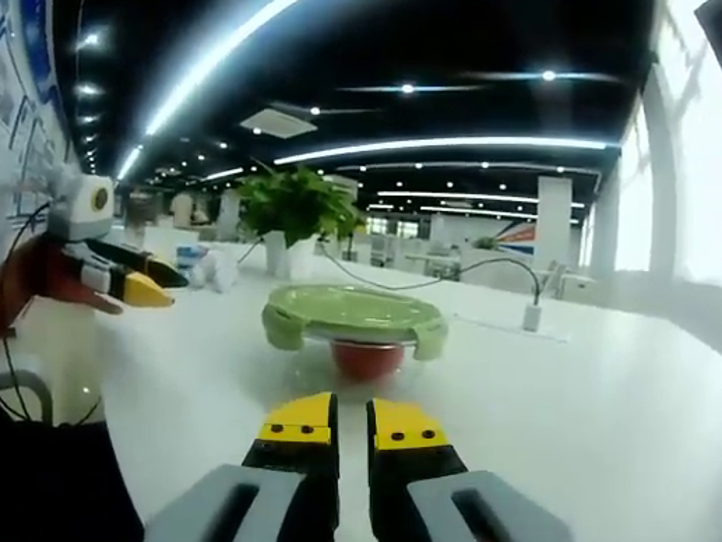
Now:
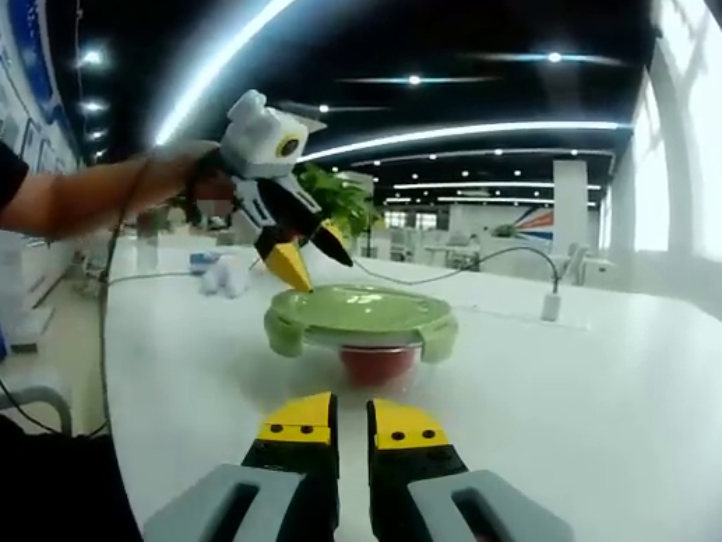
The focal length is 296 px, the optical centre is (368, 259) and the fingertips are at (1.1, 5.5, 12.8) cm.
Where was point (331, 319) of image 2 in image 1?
[330, 314]
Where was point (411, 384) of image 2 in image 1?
[401, 383]
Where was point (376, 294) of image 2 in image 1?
[367, 294]
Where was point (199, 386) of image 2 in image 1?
[192, 378]
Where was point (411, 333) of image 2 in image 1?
[405, 331]
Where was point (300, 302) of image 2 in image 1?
[298, 298]
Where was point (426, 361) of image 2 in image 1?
[418, 359]
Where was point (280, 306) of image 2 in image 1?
[278, 301]
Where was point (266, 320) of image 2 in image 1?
[263, 314]
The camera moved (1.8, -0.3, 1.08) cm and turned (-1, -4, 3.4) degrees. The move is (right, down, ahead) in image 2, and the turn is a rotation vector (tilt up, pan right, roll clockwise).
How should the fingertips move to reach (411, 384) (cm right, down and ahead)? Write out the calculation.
Match in image 1: (401, 383)
Lens distortion: small
Corrected for the turn = (401, 383) rotated by (1, 4, -3.4) degrees = (429, 376)
Parallax in x = 429 - 411 = 18 px
Pixels from centre = 429 - 368 = 61 px
Depth = (focal length * move right - pixels from centre * move ahead) / parallax = (296 * 1.8 - 61 * 1.08) / 18 = (532.8 - 65.88) / 18 = 466.92 / 18 = 25.9 cm
Right of the camera ≈ 4.0 cm
Down from the camera ≈ 11.8 cm
From the fingertips = (right, down, depth) - fingertips = (4.0, 11.8, 25.9) - (1.1, 5.5, 12.8) = (2.9, 6.3, 13.1) cm
If I closed now, would that point be between the fingertips? no
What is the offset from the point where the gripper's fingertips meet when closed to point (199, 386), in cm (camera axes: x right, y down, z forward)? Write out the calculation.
Match in image 1: (192, 378)
Lens distortion: too large to triangulate
Depth ≈ 21.6 cm
Right of the camera ≈ -15.3 cm
Down from the camera ≈ 11.4 cm
From the fingertips = (right, down, depth) - fingertips = (-15.3, 11.4, 21.6) - (1.1, 5.5, 12.8) = (-16.4, 5.9, 8.8) cm
If I closed now, would that point be between the fingertips? no
